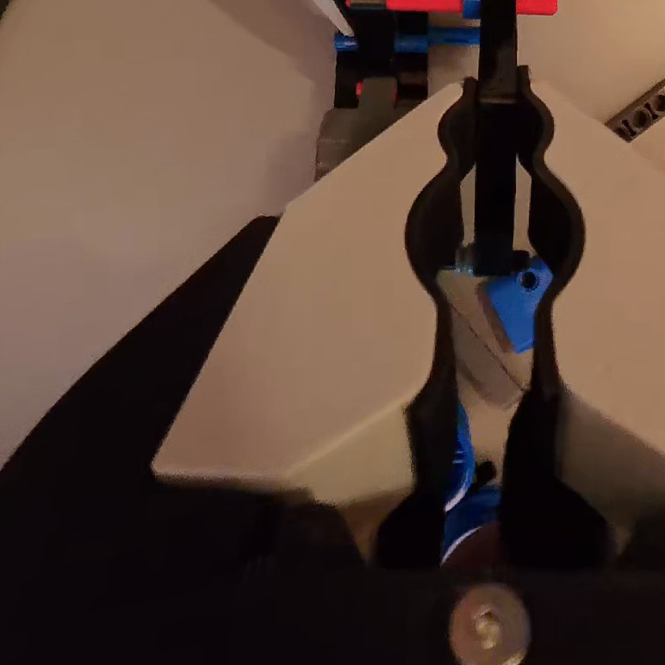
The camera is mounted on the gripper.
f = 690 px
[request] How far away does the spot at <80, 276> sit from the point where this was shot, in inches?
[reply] 8.6 in.
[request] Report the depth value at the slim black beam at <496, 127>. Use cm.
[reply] 12.3 cm.
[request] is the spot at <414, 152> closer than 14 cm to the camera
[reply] Yes.
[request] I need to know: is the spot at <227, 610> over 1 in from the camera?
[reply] Yes.
